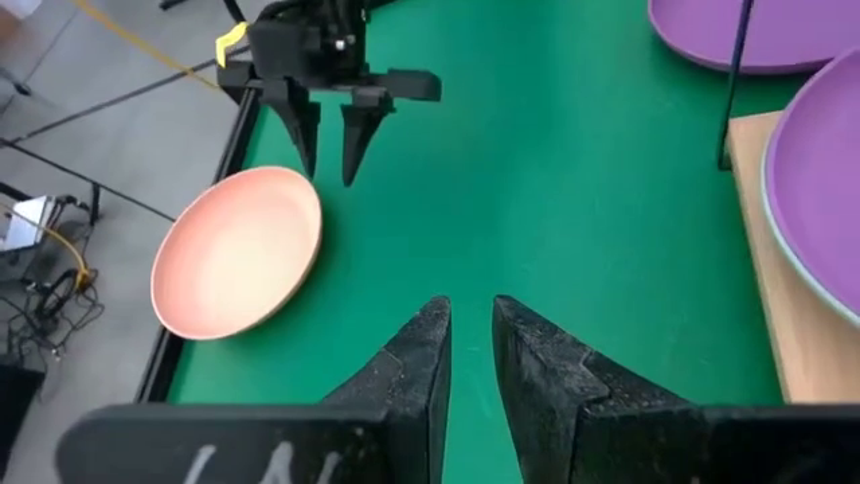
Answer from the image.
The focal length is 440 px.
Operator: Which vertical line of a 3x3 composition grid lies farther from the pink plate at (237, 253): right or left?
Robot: Right.
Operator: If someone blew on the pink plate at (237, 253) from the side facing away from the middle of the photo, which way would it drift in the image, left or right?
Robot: Right.
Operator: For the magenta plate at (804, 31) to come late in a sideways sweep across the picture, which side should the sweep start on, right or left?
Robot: Left.
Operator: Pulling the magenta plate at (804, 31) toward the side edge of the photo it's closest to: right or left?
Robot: Right.
